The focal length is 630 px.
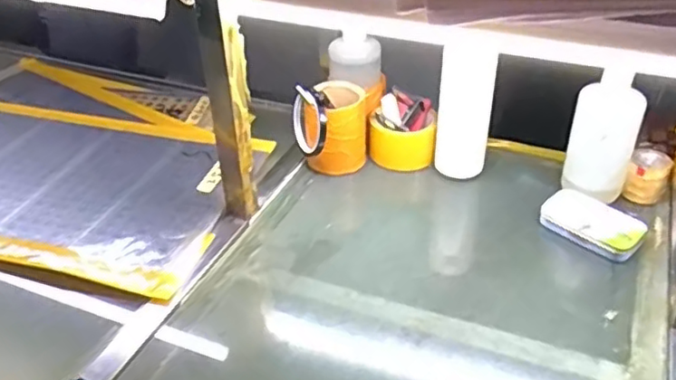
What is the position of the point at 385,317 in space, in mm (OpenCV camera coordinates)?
(49, 131, 645)

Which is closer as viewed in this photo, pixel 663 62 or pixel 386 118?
pixel 663 62

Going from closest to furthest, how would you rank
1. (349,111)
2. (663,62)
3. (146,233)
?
(663,62) < (146,233) < (349,111)

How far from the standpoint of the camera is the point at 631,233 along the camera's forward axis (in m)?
0.705

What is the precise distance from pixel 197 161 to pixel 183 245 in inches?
6.66

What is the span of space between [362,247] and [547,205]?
0.228 metres

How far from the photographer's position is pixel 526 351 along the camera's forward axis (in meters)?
0.610

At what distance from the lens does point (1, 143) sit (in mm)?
881

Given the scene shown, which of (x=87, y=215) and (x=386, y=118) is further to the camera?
(x=386, y=118)

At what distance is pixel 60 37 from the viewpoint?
1.433m

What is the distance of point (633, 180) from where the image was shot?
0.761 m

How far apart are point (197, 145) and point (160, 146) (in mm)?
53

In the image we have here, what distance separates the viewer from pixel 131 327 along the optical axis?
2.076ft

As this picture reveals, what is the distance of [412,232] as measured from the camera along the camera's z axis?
2.502ft

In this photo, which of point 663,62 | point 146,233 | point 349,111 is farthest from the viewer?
point 349,111

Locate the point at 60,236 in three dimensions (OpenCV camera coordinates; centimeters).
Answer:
(-32.1, 5.4, 72.5)

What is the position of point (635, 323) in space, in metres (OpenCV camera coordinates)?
(0.298, 0.134, 0.628)

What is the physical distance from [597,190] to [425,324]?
29.9cm

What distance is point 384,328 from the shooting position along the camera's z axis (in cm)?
63.2

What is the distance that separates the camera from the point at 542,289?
0.681 meters

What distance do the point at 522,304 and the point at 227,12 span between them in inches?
16.97

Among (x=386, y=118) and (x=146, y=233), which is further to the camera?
(x=386, y=118)

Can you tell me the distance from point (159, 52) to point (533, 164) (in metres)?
1.076
